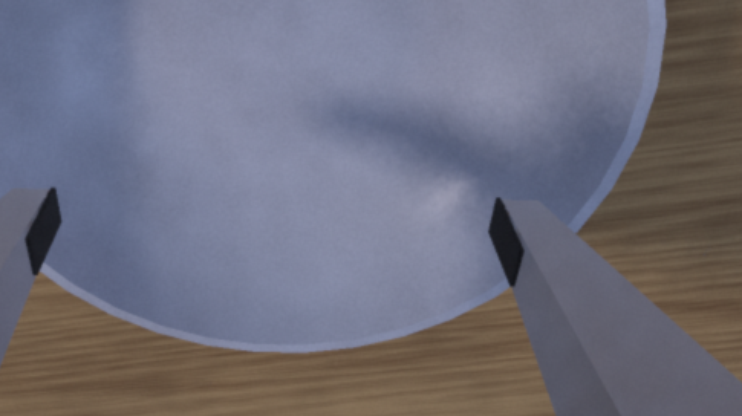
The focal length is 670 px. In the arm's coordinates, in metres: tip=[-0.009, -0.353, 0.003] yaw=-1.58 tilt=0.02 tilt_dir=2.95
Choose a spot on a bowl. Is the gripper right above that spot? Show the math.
Bowl: pixel (285, 26)
Going straight down, the gripper lands at: (279, 72)
Gap right in the picture ≈ 0.001 m
Gap up in the picture ≈ 0.012 m
Picture right, in the arm's axes = (cos(yaw), sin(yaw)) = (cos(-1.58), sin(-1.58)) = (-0.009, -1.000)
Picture up, in the arm's axes = (-sin(yaw), cos(yaw)) = (1.000, -0.009)
Move = gap right × picture right + gap up × picture up = 0.001 × (-0.009, -1.000) + 0.012 × (1.000, -0.009) = (0.012, -0.001) m
Target = tip + move = (-0.009, -0.353) + (0.012, -0.001) = (0.003, -0.354) m
Distance to move = √(0.012² + (-0.001)²) = 0.012 m
Lined up (within 0.02 m)? 0.012 < 0.02, so yes
